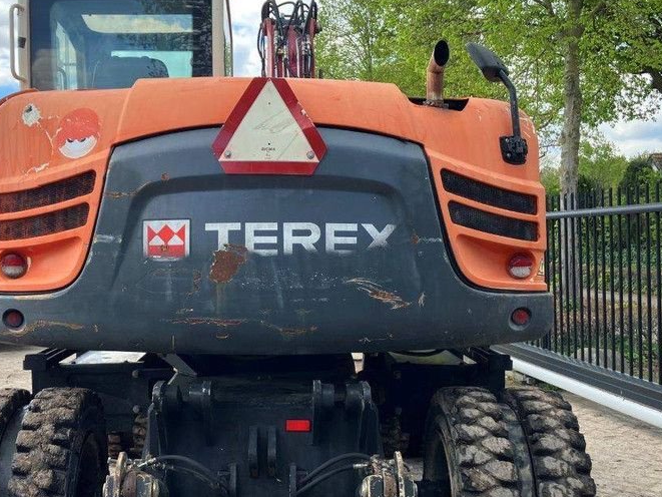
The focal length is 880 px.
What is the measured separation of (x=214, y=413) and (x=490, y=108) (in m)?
1.54

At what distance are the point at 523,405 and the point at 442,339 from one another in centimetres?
59

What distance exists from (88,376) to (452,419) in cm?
173

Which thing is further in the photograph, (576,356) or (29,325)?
(576,356)

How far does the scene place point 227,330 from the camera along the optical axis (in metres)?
2.93

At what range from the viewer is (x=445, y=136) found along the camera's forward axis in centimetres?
312

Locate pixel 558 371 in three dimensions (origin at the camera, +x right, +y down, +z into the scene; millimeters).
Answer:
(2132, 1158, 8346)

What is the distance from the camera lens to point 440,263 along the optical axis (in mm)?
3040

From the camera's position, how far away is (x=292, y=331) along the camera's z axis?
116 inches

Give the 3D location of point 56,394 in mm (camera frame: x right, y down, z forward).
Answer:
(-1105, 586, 3443)

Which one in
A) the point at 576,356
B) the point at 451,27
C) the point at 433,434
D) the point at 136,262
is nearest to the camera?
the point at 136,262

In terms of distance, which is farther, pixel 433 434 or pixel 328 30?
pixel 328 30

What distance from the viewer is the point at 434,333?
10.0ft

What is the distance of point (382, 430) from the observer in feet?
13.8

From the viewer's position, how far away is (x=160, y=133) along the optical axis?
2956mm

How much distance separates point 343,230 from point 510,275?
0.71 m

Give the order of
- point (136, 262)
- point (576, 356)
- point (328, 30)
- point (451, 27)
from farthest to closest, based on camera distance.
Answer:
point (328, 30), point (451, 27), point (576, 356), point (136, 262)

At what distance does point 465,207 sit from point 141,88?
47.1 inches

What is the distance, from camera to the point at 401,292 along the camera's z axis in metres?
2.99

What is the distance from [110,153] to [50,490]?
1234 millimetres

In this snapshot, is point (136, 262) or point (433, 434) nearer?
point (136, 262)

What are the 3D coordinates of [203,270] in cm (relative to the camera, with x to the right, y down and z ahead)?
(-42, 7, 290)

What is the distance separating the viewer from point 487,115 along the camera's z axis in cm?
325
